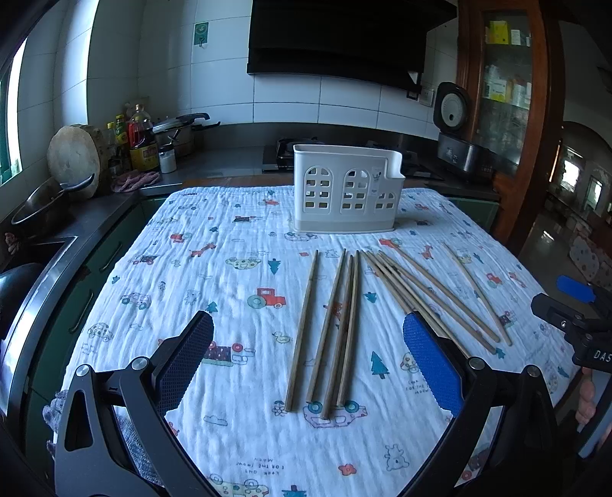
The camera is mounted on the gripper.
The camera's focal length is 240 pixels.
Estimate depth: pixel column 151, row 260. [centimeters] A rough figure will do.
32 cm.
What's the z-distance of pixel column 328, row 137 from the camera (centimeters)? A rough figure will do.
113 cm.
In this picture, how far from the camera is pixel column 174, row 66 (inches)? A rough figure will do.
30 in.
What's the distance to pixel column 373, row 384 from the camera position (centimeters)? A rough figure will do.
19 cm.
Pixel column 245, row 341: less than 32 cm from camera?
Yes.
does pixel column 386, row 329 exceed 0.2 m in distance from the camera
Yes.
